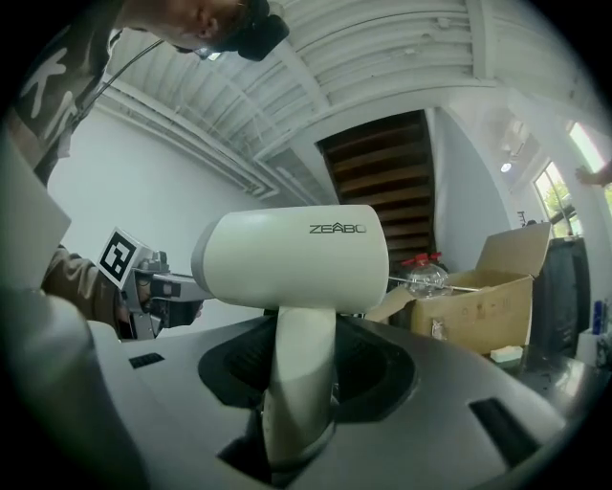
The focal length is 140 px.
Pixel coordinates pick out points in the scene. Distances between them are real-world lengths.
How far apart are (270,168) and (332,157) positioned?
2.826 ft

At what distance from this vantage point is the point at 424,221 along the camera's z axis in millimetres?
1797

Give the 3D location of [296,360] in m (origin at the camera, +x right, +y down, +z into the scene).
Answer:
(-0.006, 0.066, 0.068)

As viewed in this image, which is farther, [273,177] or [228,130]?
[273,177]

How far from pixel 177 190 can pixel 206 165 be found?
60.6 centimetres

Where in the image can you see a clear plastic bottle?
(426, 273)

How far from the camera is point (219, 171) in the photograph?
1.91 meters

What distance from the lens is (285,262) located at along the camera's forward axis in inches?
2.91

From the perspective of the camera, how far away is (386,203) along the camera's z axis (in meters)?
1.79

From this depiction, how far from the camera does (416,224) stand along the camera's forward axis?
1856 millimetres

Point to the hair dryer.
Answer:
(295, 257)

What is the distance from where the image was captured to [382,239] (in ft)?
0.24

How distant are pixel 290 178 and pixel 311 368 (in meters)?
2.27

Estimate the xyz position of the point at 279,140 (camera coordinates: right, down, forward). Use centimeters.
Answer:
(-30.7, -116.2, 140.9)

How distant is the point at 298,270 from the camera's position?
0.07 metres

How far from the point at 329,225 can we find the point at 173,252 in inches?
81.21

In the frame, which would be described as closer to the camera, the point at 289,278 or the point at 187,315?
the point at 289,278

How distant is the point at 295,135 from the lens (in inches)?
55.04
